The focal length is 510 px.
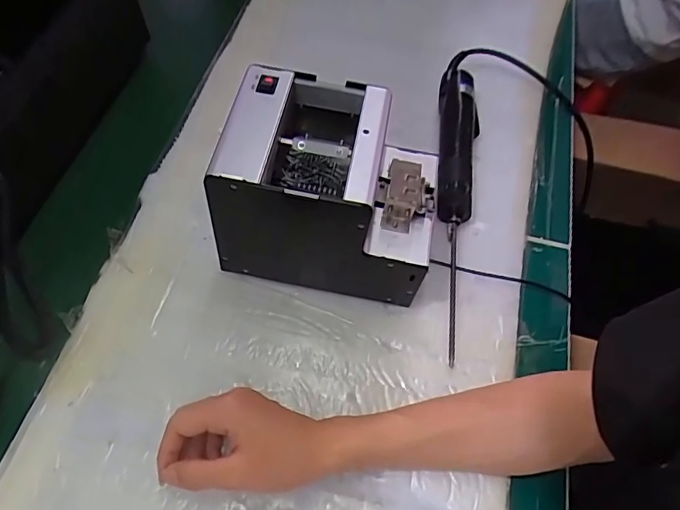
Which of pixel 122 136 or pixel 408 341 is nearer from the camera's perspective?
pixel 408 341

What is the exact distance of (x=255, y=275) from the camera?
47.6 cm

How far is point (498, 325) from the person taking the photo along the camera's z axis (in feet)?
1.553

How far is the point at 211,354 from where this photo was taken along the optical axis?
0.444 m

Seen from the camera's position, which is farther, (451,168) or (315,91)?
(451,168)

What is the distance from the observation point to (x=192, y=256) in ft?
1.596

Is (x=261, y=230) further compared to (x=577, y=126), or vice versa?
(x=577, y=126)

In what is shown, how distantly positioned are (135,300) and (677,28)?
1039mm

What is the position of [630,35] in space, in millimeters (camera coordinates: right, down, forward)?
(579, -440, 1051)

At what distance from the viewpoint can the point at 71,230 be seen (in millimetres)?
565

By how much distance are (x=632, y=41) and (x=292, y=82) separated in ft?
3.118

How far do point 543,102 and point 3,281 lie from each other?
2.004 feet

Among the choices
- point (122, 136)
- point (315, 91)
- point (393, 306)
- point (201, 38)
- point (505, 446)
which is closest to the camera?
point (505, 446)

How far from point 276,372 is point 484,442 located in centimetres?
17.5

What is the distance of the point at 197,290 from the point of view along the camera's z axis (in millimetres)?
474

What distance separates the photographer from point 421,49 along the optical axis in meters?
0.703

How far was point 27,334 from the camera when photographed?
430 millimetres

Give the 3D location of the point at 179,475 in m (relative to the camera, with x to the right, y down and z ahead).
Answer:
(-0.110, 0.151, 0.344)

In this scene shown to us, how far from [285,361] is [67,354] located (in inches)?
7.39

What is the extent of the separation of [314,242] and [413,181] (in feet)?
0.326

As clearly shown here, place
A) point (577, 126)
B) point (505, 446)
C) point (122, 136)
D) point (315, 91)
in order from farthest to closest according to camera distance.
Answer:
point (122, 136)
point (577, 126)
point (315, 91)
point (505, 446)

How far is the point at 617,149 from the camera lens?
1124mm

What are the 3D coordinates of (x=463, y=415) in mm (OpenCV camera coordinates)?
(90, 118, 378)
